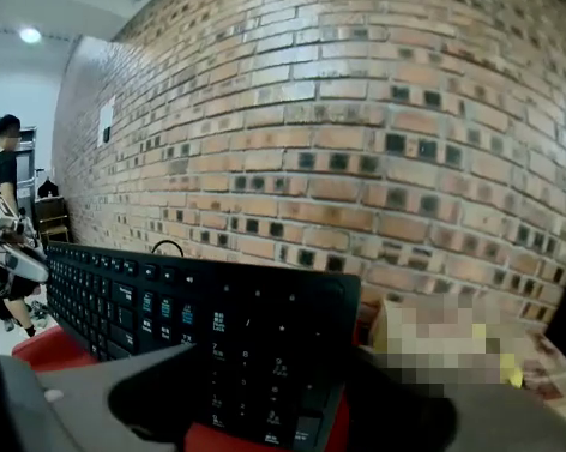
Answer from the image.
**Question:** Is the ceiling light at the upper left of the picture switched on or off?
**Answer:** The ceiling light is switched on.

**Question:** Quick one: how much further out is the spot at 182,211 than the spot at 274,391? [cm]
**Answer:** 55.9 cm.

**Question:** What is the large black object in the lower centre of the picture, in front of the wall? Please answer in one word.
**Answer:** Keyboard

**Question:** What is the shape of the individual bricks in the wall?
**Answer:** The bricks are rectangular.

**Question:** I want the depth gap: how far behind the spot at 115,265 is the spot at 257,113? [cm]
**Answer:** 37.3 cm.

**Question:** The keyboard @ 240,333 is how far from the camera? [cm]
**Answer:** 8.6 cm.

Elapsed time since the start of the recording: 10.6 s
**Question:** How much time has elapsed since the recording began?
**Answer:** 10.6 seconds

